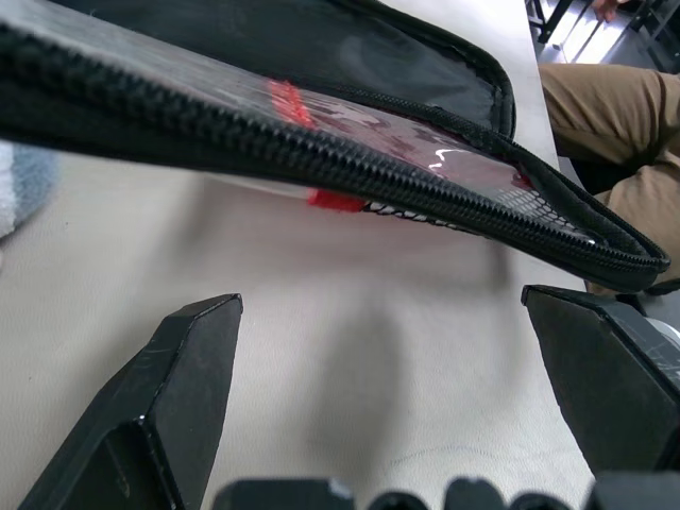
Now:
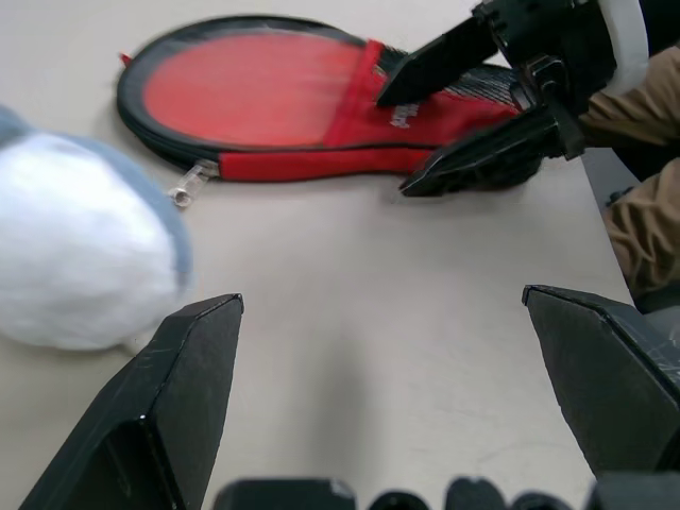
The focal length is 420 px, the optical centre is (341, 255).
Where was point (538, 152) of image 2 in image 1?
moved
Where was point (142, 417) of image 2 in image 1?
on the gripper
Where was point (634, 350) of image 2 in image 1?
on the gripper
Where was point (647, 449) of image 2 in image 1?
on the gripper
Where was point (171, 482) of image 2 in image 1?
on the gripper
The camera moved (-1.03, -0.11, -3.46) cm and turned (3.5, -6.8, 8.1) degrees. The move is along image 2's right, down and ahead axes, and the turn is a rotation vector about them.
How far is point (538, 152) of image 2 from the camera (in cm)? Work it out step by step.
In image 1: it moved, so can't triangulate
Depth ≈ 18.7 cm
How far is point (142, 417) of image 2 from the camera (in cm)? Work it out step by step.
In image 1: it moves with the camera, so can't triangulate
Depth ≈ 5.7 cm
